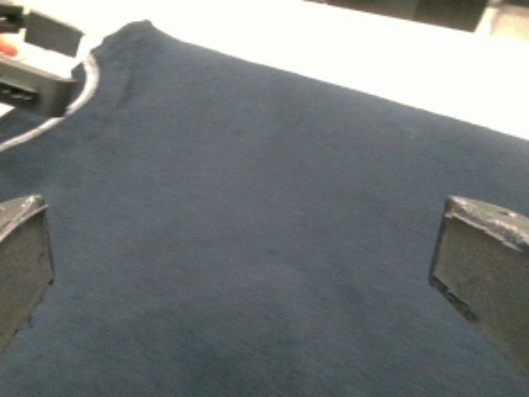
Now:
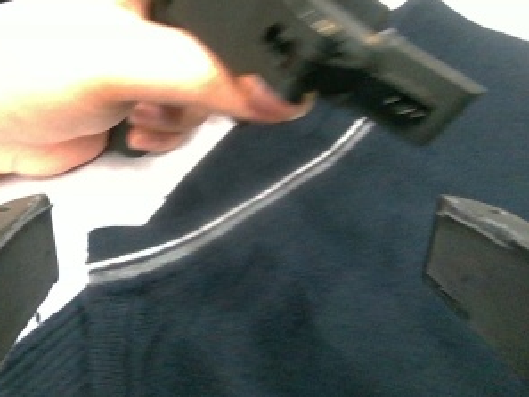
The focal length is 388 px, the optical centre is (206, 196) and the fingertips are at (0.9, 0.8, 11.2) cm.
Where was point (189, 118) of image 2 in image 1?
out of view
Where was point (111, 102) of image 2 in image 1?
out of view
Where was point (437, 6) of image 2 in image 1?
[148, 30]
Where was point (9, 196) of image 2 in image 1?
out of view
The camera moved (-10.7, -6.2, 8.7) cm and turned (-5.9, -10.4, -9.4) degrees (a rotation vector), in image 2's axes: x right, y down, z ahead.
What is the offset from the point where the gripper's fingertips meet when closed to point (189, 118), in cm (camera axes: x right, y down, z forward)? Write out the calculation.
Same point in image 1: out of view, so can't triangulate
Estimated depth ≈ 17.2 cm
Right of the camera = (x - centre x) * depth / focal length = (189 - 206) * 17.2 / 388 = -0.8 cm
Down from the camera = (y - centre y) * depth / focal length = (118 - 196) * 17.2 / 388 = -3.5 cm
Offset = (right, down, depth) - fingertips = (-0.8, -3.5, 17.2) - (0.9, 0.8, 11.2) = (-1.7, -4.3, 6.0) cm
Would closing now pinch that exact spot? no
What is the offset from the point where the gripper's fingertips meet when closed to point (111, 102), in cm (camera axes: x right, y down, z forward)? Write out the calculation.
Same point in image 1: out of view, so can't triangulate
Estimated depth ≈ 13.1 cm
Right of the camera = (x - centre x) * depth / focal length = (111 - 206) * 13.1 / 388 = -3.2 cm
Down from the camera = (y - centre y) * depth / focal length = (102 - 196) * 13.1 / 388 = -3.2 cm
Offset = (right, down, depth) - fingertips = (-3.2, -3.2, 13.1) - (0.9, 0.8, 11.2) = (-4.1, -4.0, 1.9) cm
Would closing now pinch that exact spot? no
